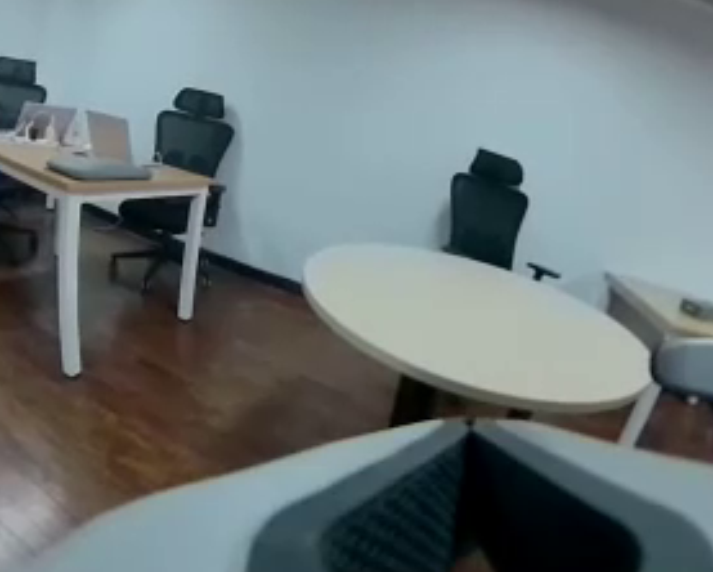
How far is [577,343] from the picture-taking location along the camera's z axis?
82.1cm

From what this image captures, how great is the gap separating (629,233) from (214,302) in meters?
2.38

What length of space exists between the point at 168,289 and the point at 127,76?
5.571 ft

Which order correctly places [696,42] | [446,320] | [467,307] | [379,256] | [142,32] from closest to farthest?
1. [446,320]
2. [467,307]
3. [379,256]
4. [696,42]
5. [142,32]

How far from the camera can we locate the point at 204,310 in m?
2.07

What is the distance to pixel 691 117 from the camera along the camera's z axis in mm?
1538

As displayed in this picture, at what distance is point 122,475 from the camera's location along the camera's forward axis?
1.04m

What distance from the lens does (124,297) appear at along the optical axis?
6.449 feet

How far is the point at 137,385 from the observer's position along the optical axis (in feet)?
4.63

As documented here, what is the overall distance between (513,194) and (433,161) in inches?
19.35

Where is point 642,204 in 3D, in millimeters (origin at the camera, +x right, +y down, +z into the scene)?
(1601, -432, 1776)

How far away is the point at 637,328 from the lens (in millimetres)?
1770

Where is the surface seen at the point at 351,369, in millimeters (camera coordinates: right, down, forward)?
(-29, 394, 1848)

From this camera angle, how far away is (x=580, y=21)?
5.238 feet

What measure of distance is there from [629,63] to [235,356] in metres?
2.54

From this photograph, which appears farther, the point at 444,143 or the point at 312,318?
the point at 312,318

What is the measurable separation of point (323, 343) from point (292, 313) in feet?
1.14

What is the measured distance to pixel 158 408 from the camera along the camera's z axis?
133.3cm

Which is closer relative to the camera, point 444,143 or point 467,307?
point 467,307

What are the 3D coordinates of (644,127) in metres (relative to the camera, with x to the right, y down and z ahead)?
(1.579, -0.865, 1.651)

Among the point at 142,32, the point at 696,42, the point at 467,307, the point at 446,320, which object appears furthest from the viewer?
the point at 142,32

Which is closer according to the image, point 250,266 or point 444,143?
point 444,143

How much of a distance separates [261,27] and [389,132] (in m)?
1.10
